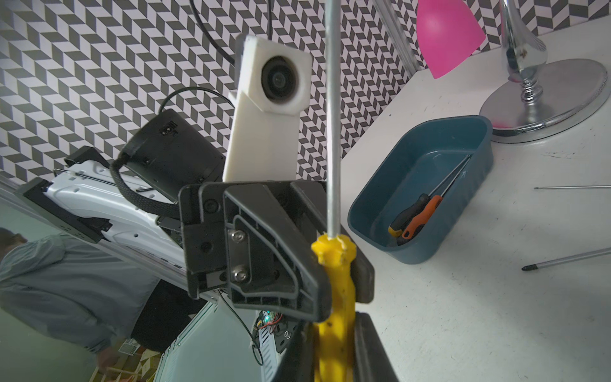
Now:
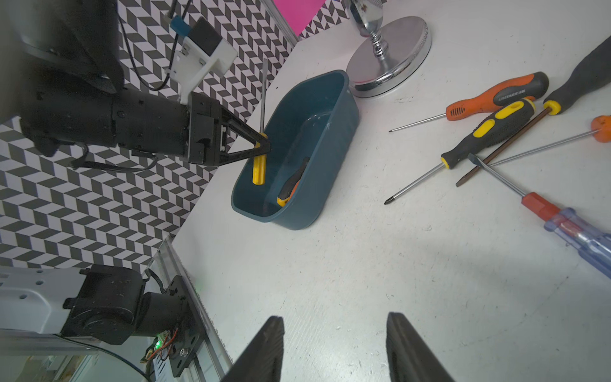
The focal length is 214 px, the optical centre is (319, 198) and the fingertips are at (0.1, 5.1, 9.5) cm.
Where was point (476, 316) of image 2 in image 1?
out of view
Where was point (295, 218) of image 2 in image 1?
[410, 254]
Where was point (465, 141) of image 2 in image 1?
out of view
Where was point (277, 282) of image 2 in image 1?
[378, 306]
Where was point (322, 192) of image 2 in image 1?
[441, 234]
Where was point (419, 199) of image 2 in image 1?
[577, 279]
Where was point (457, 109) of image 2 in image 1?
out of view
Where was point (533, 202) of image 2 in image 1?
out of view
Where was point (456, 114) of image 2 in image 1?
out of view
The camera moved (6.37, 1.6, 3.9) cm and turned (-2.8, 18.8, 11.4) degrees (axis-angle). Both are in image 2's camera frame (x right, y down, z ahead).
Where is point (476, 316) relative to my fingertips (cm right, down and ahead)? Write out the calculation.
Same point in image 1: out of view, so can't triangulate
Depth by eye ≈ 16.2 cm
Right of the camera ≈ 11.9 cm
Down from the camera ≈ 8.4 cm
From the fingertips = (right, down, depth) - fingertips = (11.9, 8.4, 16.2) - (0.1, 5.1, 9.5) = (11.8, 3.3, 6.7) cm
Between the fingers? no
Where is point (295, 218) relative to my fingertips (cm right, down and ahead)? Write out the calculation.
Same point in image 1: (410, 254)
Lens distortion: small
Corrected for the turn = (410, 254) rotated by (2.8, -18.8, -11.4) degrees = (342, 228)
Disparity in x = 342 - 295 = 47 px
Pixels from centre = 342 - 319 = 23 px
Depth = (focal length × move right - pixels from centre × move ahead) / disparity = (214 × 6.37 - 23 × 3.9) / 47 = (1363.18 - 89.7) / 47 = 1273.48 / 47 = 27.1 cm
Right of the camera ≈ -3.1 cm
Down from the camera ≈ 2.3 cm
From the fingertips = (right, down, depth) - fingertips = (-3.1, 2.3, 27.1) - (0.1, 5.1, 9.5) = (-3.2, -2.8, 17.6) cm
Between the fingers? no
